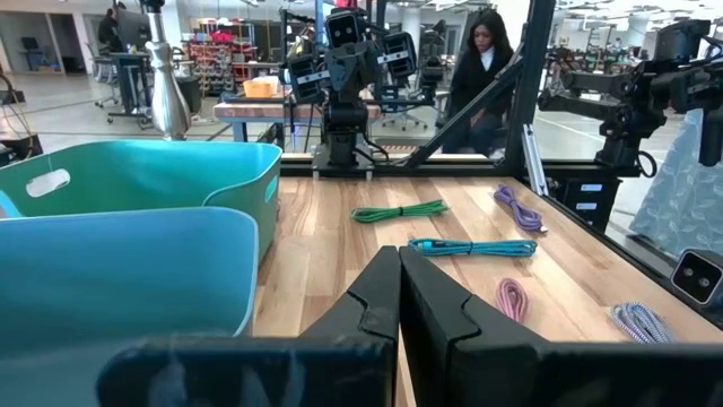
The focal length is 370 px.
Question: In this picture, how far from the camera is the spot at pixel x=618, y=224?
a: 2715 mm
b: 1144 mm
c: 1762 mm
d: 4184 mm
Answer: a: 2715 mm

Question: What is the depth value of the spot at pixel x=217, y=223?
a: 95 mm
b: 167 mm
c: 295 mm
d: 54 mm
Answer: c: 295 mm

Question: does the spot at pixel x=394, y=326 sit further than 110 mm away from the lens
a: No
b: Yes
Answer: a: No

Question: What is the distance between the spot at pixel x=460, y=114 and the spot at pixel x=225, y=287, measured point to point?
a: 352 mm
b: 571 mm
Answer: b: 571 mm

